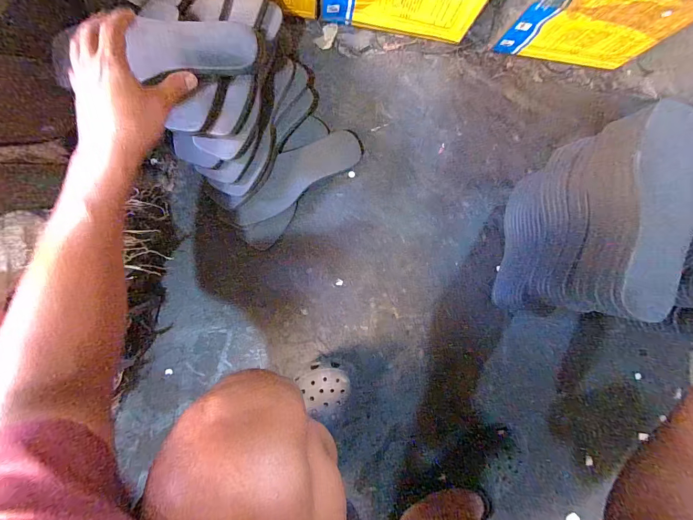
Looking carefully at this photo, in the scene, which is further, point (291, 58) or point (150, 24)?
point (291, 58)

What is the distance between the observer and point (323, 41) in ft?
1.991

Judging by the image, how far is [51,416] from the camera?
9.82 inches

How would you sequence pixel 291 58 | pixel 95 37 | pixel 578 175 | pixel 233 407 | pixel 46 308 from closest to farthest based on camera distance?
pixel 233 407
pixel 46 308
pixel 95 37
pixel 578 175
pixel 291 58

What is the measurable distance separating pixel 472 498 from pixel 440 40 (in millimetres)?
795

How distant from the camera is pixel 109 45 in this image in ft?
1.060

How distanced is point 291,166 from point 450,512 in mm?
645

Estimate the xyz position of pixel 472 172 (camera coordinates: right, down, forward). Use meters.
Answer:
(0.239, -0.165, 0.645)

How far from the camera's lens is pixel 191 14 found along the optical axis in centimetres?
48.3

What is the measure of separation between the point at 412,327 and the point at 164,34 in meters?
0.574

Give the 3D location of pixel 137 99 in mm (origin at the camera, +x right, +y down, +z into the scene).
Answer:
(-208, -160, 340)

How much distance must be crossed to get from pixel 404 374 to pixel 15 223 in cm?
59.6

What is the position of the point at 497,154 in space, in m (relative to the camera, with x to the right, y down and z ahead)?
(0.289, -0.201, 0.651)

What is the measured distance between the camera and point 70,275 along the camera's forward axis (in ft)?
0.963

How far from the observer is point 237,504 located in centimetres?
19.3

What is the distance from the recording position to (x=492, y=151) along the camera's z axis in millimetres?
648

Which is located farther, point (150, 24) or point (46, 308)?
point (150, 24)

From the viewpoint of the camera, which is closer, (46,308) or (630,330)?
(46,308)

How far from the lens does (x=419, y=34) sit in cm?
61.3

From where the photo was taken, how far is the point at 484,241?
0.646 meters

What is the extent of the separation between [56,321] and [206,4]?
18.50 inches

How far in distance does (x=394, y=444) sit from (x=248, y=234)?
1.499 feet

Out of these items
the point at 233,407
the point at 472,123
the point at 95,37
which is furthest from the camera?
the point at 472,123
